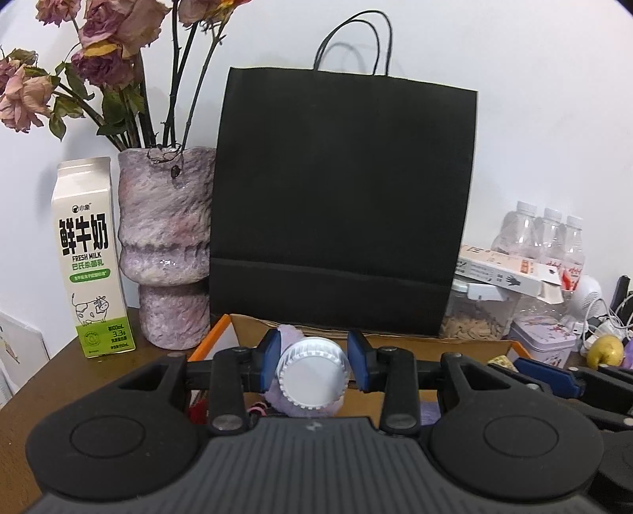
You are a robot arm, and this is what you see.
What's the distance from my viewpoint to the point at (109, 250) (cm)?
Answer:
26.2 centimeters
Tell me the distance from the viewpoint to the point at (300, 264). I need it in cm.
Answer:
28.7 centimeters
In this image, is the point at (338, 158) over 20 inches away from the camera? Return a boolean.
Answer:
False
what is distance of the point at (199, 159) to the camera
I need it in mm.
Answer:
264 millimeters
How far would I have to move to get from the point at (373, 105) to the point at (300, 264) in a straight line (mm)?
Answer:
168 millimeters
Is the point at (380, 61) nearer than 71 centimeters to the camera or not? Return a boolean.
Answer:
True
